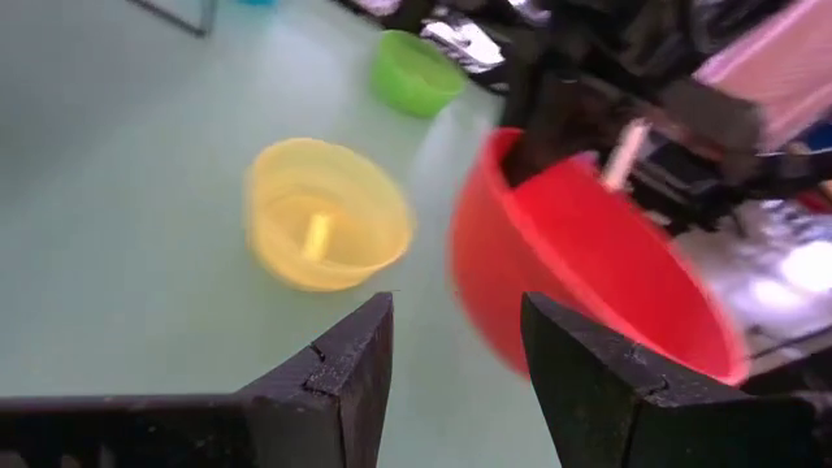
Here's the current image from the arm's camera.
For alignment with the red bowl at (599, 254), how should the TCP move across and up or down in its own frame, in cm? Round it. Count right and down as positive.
10, 4
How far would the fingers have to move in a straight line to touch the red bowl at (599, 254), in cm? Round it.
17
